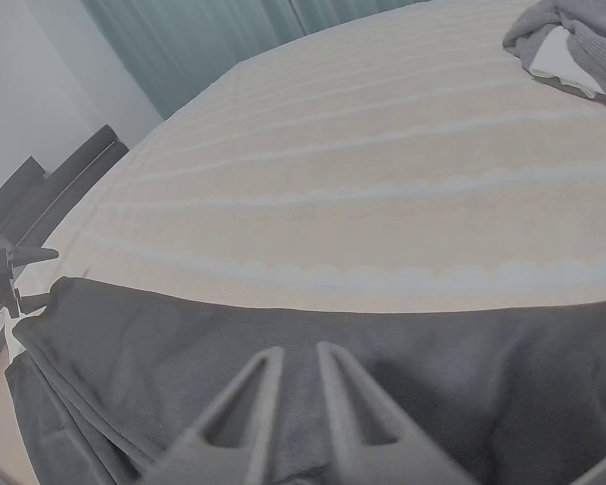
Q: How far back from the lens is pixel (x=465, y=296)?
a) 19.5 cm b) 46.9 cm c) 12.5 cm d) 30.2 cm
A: c) 12.5 cm
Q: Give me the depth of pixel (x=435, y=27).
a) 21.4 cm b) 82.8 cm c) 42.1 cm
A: c) 42.1 cm
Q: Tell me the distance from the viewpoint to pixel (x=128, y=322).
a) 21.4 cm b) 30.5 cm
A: a) 21.4 cm
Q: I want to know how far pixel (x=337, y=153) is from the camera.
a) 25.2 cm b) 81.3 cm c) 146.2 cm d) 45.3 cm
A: a) 25.2 cm
